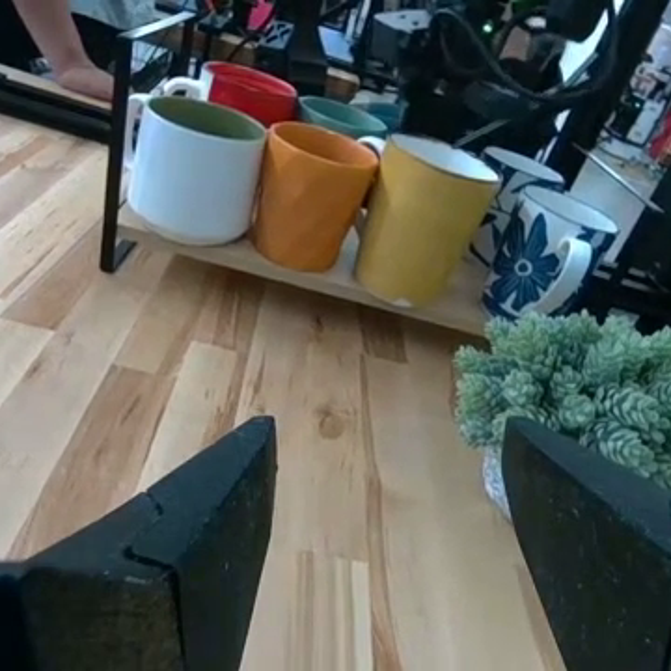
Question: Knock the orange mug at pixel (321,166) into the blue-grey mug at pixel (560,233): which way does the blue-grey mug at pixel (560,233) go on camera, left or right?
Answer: Right.

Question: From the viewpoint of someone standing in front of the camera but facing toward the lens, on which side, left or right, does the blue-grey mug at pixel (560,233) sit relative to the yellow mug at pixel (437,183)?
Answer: Left.

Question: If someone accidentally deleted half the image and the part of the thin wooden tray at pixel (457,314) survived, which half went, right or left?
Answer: Left.

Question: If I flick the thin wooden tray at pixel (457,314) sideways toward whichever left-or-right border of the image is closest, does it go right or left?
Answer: Right.

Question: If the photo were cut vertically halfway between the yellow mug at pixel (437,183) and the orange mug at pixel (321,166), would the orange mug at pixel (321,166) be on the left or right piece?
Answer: Left.

